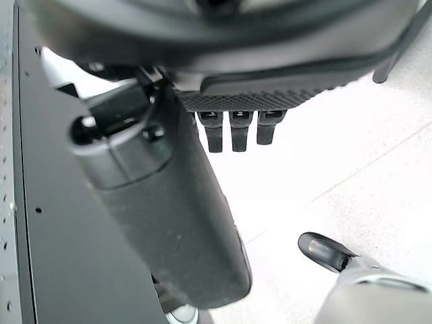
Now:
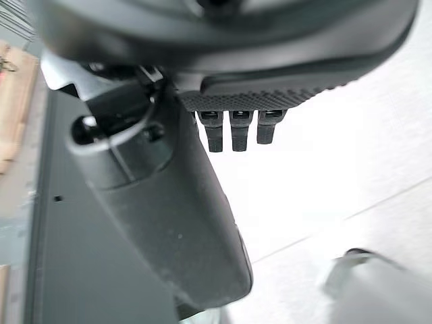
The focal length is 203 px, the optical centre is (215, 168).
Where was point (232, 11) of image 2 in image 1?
on the gripper
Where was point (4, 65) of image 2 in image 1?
out of view
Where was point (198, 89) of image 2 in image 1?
on the gripper
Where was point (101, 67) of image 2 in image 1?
on the gripper
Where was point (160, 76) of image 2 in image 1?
on the gripper
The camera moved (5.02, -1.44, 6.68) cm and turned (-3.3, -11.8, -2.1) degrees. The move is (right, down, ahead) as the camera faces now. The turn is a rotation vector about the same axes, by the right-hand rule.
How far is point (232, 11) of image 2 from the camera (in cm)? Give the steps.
In image 1: it moves with the camera, so can't triangulate
Depth by eye ≈ 4.2 cm
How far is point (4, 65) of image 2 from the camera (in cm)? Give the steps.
In image 1: out of view, so can't triangulate
Depth by eye ≈ 64.5 cm
